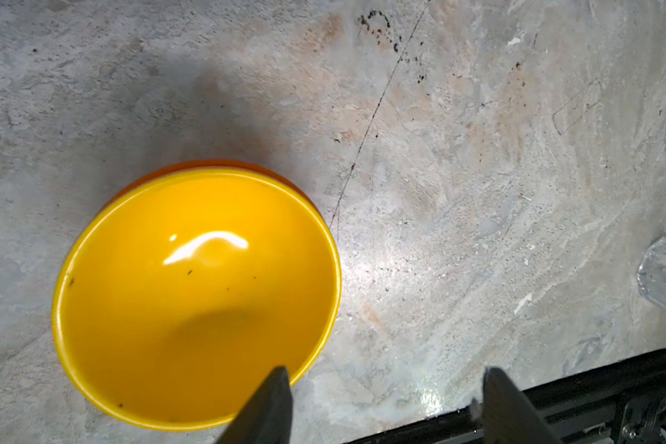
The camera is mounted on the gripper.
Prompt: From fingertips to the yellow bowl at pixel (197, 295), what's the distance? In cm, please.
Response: Something like 15.2 centimeters.

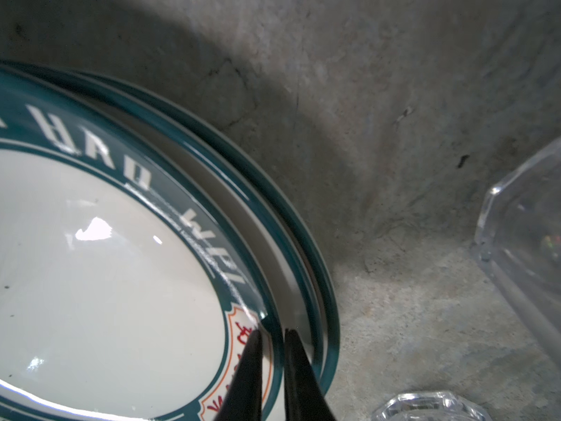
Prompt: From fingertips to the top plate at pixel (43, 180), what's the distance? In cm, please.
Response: Something like 9.9 centimeters.

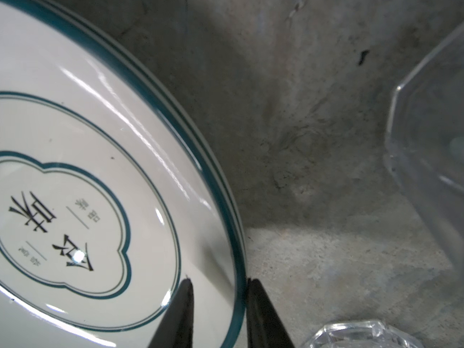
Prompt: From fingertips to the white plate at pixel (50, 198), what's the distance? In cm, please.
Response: Something like 8.5 centimeters.

